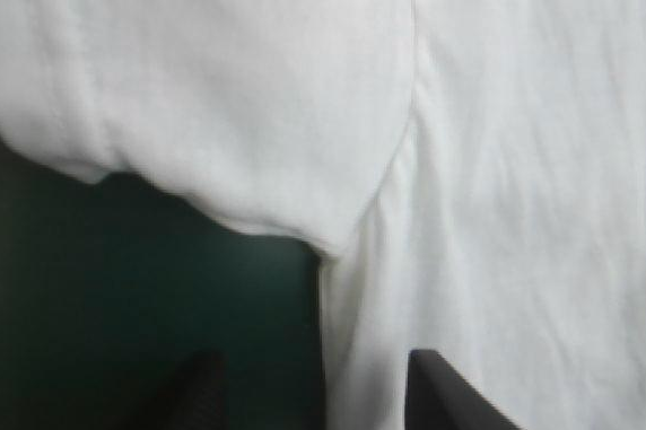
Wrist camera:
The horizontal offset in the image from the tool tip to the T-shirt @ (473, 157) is 3.9 centimetres right.
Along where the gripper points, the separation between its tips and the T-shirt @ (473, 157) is 4.1 centimetres.
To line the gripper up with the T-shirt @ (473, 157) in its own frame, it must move 4.2 centimetres up.
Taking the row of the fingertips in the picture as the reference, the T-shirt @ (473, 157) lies above it.
